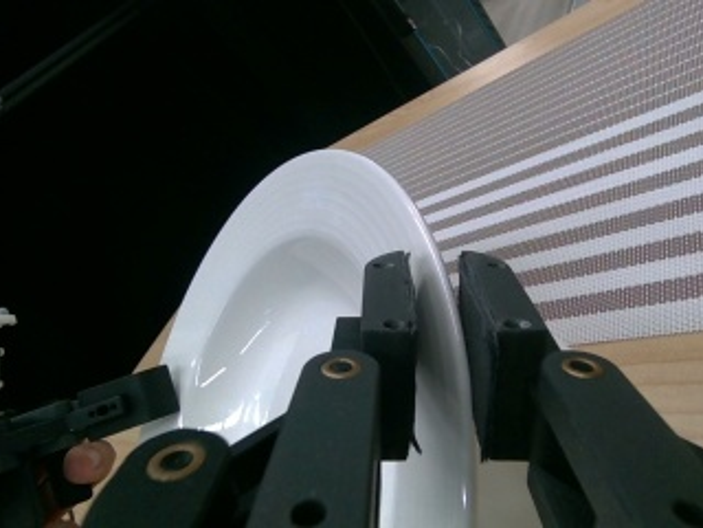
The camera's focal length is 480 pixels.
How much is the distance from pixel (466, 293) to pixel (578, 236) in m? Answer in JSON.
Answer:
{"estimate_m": 0.171}
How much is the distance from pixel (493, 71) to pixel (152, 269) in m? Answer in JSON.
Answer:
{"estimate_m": 1.110}
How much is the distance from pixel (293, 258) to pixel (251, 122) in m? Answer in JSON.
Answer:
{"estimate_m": 1.362}
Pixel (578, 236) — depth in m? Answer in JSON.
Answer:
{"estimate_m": 0.231}
